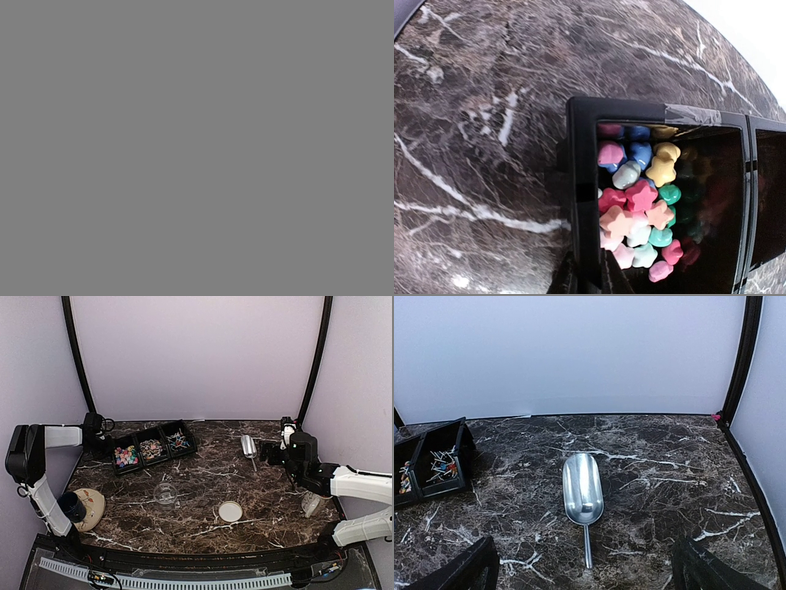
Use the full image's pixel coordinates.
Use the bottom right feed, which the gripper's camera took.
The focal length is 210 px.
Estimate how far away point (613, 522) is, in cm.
30.9
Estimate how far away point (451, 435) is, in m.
0.44
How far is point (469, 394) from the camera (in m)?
0.55
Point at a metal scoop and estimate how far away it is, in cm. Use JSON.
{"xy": [583, 488], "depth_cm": 30.3}
